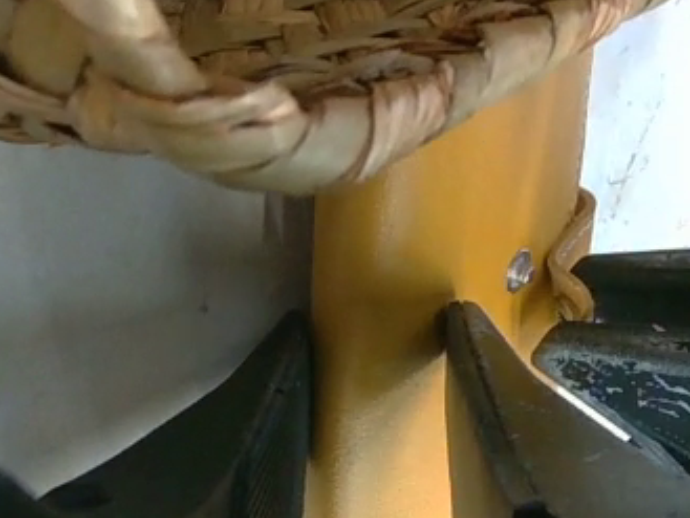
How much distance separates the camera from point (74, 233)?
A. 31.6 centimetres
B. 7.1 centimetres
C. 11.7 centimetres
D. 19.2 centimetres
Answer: C
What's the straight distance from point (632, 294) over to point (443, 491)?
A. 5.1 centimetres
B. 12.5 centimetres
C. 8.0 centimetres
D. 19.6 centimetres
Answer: A
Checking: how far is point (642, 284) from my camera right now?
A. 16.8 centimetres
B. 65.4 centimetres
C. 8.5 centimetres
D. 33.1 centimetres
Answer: A
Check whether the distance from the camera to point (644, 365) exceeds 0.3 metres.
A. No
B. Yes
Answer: A
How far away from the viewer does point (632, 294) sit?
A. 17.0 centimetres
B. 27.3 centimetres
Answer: A
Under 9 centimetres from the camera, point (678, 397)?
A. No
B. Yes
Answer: A
